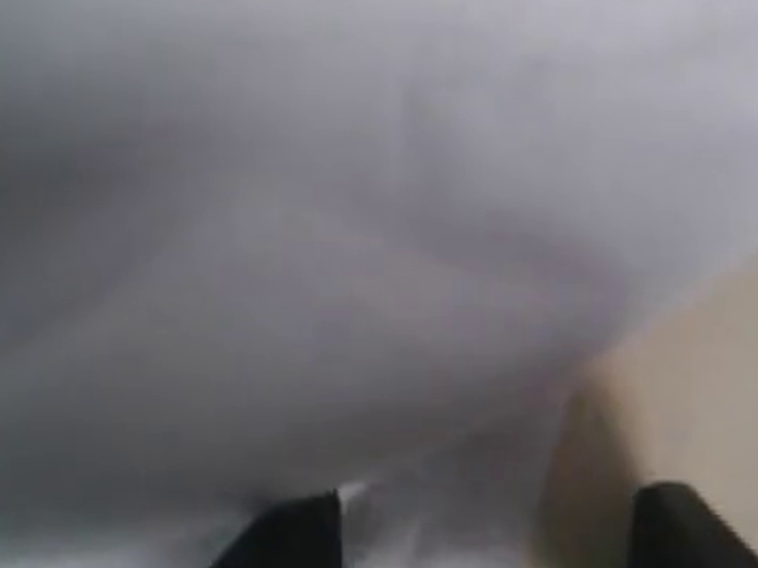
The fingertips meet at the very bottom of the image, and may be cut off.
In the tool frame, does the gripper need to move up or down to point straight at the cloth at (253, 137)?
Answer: up
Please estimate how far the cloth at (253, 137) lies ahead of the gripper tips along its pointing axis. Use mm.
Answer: 17 mm
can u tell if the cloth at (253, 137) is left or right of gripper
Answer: left
